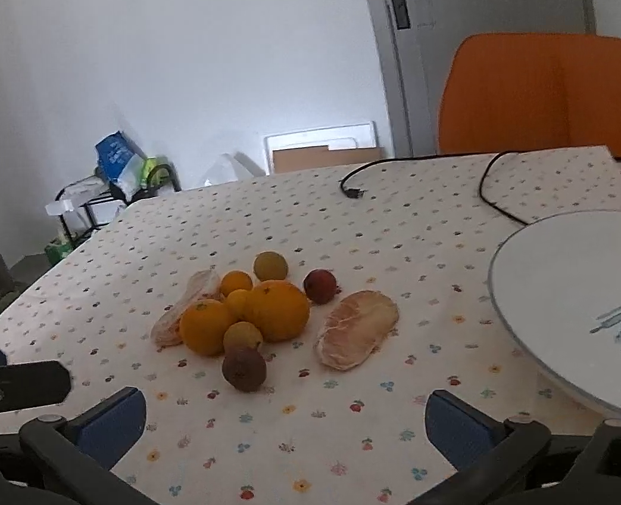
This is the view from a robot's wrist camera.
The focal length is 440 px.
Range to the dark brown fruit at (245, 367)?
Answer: Around 0.24 m.
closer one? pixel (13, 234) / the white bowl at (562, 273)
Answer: The white bowl at (562, 273) sits closer.
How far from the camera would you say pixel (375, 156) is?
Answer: Approximately 1.67 m.
